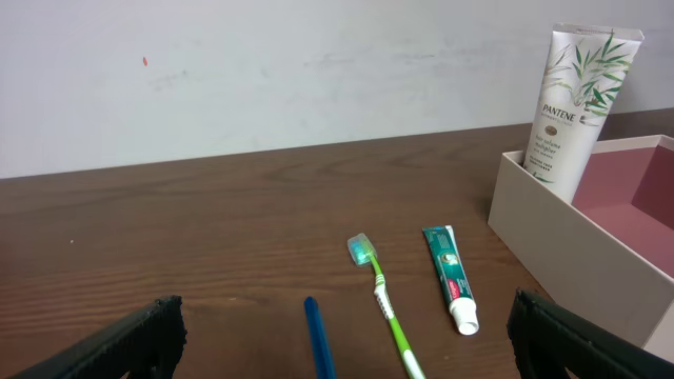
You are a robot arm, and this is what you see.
Facing the camera, which way do I nudge the white Pantene tube seen at [593, 51] so it gets nearer the small toothpaste tube seen at [440, 240], my left or right? Format: JSON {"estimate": "right"}
Scanning the photo bottom row first and moving up, which gets encountered later, the small toothpaste tube seen at [440, 240] or the white Pantene tube seen at [593, 51]? Format: JSON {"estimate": "the white Pantene tube"}
From the camera's angle, does the white Pantene tube seen at [593, 51] head right if it's pushed away from the small toothpaste tube seen at [440, 240]? Format: JSON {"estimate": "yes"}
